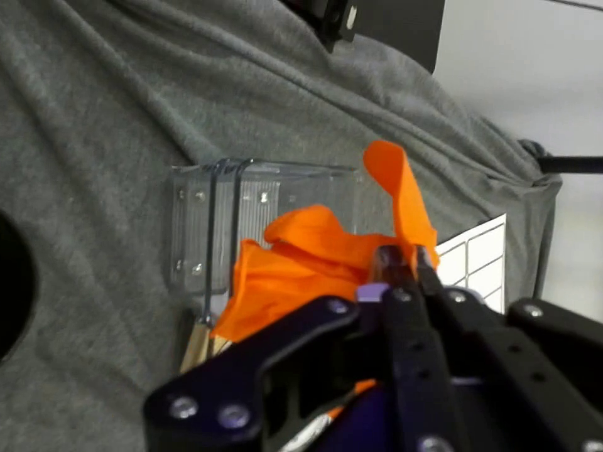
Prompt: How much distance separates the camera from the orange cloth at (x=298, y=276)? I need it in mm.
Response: approximately 173 millimetres

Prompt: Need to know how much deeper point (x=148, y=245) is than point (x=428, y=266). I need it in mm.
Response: approximately 157 millimetres

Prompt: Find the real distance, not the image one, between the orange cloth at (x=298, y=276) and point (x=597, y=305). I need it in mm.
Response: approximately 747 millimetres

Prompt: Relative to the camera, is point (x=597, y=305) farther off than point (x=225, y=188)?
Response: yes

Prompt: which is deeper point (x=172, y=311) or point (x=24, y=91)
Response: point (x=172, y=311)

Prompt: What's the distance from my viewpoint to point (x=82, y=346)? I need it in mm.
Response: approximately 284 millimetres

